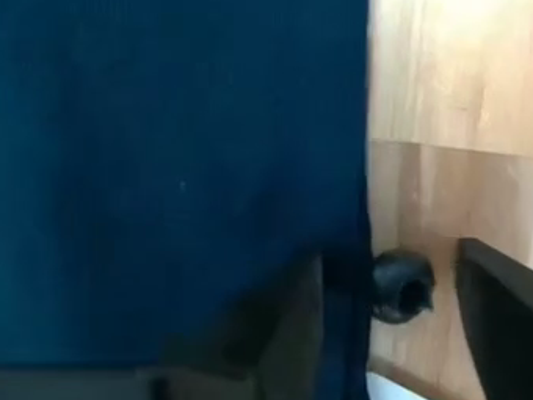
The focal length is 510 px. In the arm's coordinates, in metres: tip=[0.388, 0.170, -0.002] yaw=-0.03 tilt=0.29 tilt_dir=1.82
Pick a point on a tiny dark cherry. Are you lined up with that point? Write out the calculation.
Tiny dark cherry: pixel (400, 284)
Where the gripper would land: (386, 262)
Gap right in the image ≈ 0.003 m
Gap up in the image ≈ -0.003 m
Image right, in the arm's axes = (cos(yaw), sin(yaw)) = (cos(-0.03), sin(-0.03)) = (1.000, -0.030)
Image up, in the arm's axes = (-sin(yaw), cos(yaw)) = (0.030, 1.000)
Move = gap right × image right + gap up × image up = 0.003 × (1.000, -0.030) + (-0.003) × (0.030, 1.000) = (0.003, -0.003) m
New position = tip + move = (0.388, 0.170) + (0.003, -0.003) = (0.391, 0.167) m
Length of the move = √(0.003² + (-0.003)²) = 0.004 m
Lined up (within 0.02 m)? 0.004 < 0.02, so yes
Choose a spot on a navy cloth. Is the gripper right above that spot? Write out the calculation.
Navy cloth: pixel (101, 107)
Where the gripper would land: (386, 262)
Gap right in the image ≈ -0.058 m
Gap up in the image ≈ 0.033 m
Image right, in the arm's axes = (cos(yaw), sin(yaw)) = (cos(-0.03), sin(-0.03)) = (1.000, -0.030)
Image up, in the arm's axes = (-sin(yaw), cos(yaw)) = (0.030, 1.000)
Move = gap right × image right + gap up × image up = -0.058 × (1.000, -0.030) + 0.033 × (0.030, 1.000) = (-0.057, 0.035) m
New position = tip + move = (0.388, 0.170) + (-0.057, 0.035) = (0.331, 0.205) m
Length of the move = √((-0.057)² + 0.035²) = 0.067 m
Lined up (within 0.02 m)? 0.067 ≥ 0.02, so no
